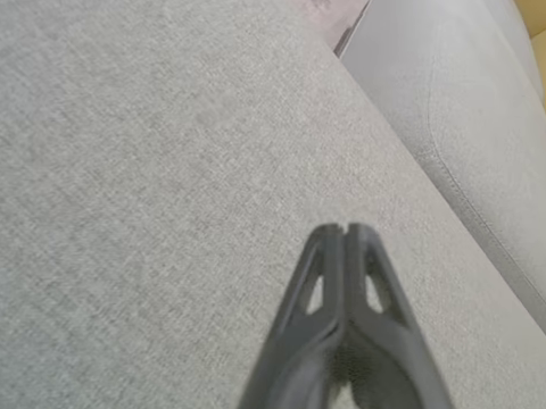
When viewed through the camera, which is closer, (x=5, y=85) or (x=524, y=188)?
(x=5, y=85)

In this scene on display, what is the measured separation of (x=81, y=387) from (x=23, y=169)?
0.198 feet

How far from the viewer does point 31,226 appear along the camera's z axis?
0.502 feet

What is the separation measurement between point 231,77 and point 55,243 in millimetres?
126

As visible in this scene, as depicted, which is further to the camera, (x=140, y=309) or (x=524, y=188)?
(x=524, y=188)

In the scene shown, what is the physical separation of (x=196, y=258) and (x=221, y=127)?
6.6 centimetres

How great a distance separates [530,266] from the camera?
2.141ft

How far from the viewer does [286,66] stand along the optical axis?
0.30 metres

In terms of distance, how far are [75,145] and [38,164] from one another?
1.5 cm

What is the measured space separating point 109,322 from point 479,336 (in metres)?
0.24

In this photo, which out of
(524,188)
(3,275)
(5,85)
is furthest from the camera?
(524,188)

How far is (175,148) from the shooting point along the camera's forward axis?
20.4cm

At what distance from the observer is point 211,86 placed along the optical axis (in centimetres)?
23.8

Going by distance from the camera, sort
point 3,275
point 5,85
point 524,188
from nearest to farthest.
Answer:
1. point 3,275
2. point 5,85
3. point 524,188

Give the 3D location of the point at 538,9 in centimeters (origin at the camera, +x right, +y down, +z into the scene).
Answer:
(124.0, -91.8, 245.8)

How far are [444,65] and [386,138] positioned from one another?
0.47 meters

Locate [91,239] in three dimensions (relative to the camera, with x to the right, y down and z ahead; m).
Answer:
(-0.050, 0.010, 0.163)

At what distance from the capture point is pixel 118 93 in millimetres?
197

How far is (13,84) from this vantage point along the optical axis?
0.553 ft

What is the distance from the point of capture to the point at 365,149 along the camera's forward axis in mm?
331

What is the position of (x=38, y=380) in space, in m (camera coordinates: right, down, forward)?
(-0.055, 0.041, 0.137)

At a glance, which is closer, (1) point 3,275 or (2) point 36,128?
(1) point 3,275

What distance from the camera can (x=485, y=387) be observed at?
0.952 feet
